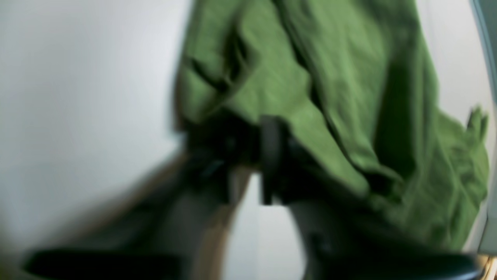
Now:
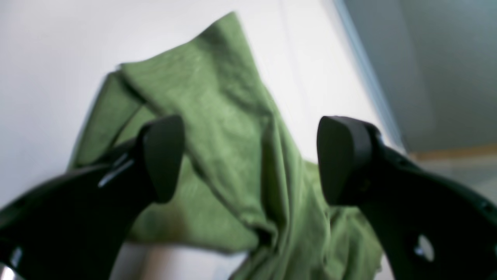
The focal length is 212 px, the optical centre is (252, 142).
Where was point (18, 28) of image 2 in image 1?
out of view
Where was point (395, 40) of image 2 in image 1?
out of view
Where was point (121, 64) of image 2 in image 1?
out of view
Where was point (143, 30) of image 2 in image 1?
out of view
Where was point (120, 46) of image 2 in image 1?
out of view
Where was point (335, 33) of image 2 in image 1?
out of view
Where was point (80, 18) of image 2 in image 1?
out of view
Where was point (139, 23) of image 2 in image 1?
out of view
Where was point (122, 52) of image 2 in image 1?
out of view
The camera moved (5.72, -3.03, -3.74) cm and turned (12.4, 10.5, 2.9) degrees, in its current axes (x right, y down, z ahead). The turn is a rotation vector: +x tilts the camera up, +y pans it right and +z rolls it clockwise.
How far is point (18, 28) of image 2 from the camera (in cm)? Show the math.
In image 1: out of view, so can't triangulate
Depth ≈ 13.3 cm
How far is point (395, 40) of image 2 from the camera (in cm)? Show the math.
In image 1: out of view, so can't triangulate
Depth ≈ 54.0 cm
